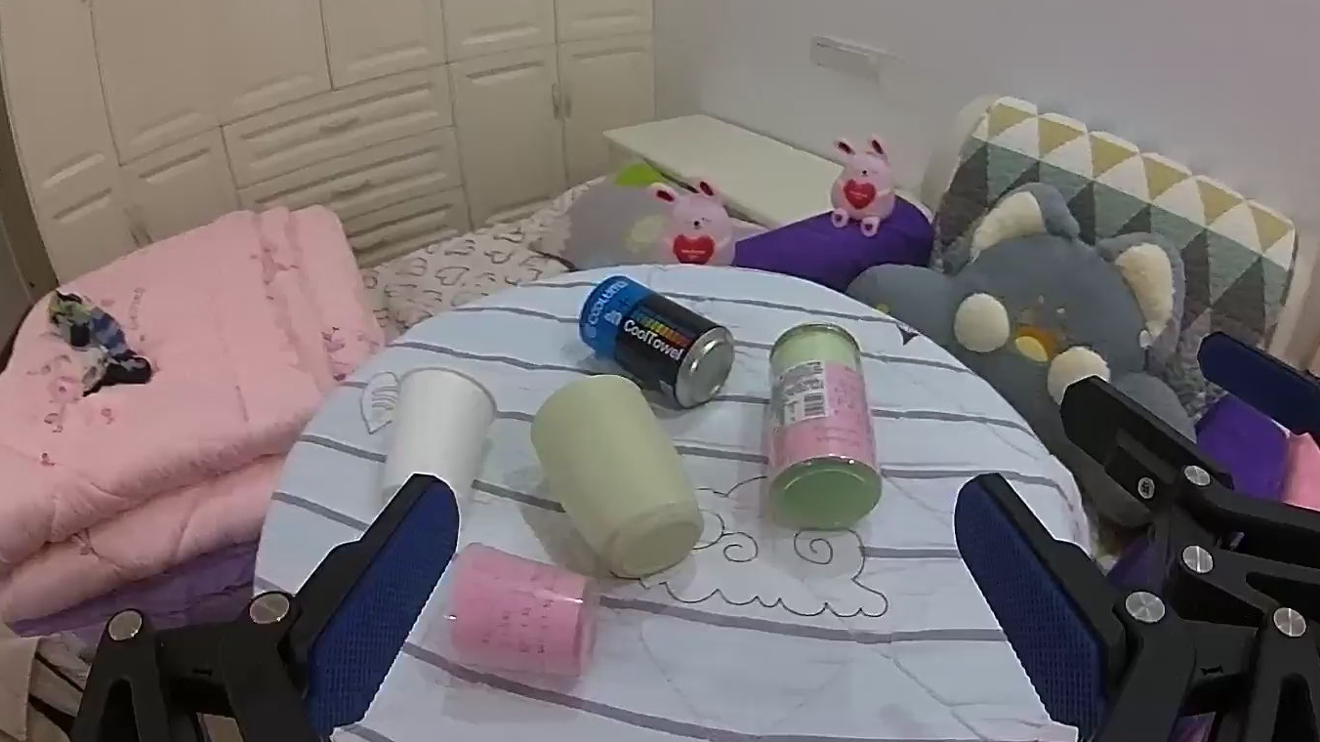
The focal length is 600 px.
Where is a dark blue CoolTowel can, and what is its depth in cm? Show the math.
Location: (654, 341)
Edges: (582, 303), (724, 381)
Size in pixels = sqrt((724 - 582)^2 + (381 - 303)^2) = 162 px
Physical size: about 12.5 cm
Distance = focal length * physical size / size in pixels = 600 * 12.5 / 162 = 46.3 cm
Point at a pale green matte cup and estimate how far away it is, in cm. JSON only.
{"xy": [617, 474], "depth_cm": 30.8}
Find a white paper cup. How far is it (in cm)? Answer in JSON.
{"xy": [435, 431], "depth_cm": 33.7}
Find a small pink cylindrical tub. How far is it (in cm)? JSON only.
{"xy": [519, 616], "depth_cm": 24.0}
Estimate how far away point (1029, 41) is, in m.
1.010
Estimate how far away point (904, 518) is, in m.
0.347
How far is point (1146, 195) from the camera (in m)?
0.777
